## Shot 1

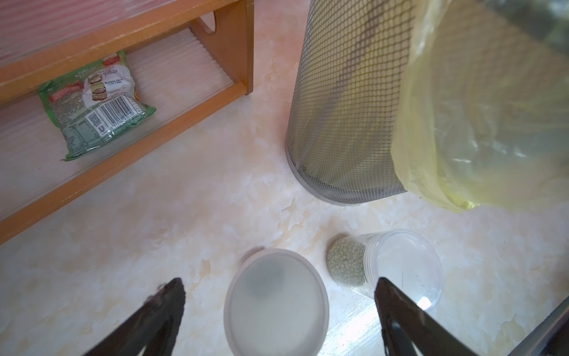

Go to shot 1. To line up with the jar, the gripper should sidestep right.
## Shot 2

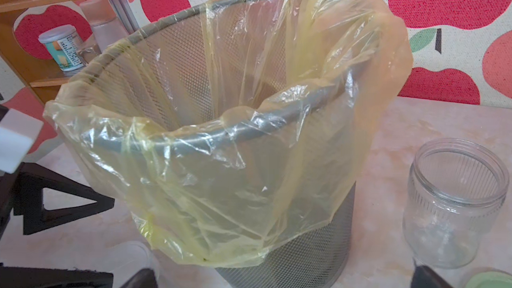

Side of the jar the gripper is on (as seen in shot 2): left
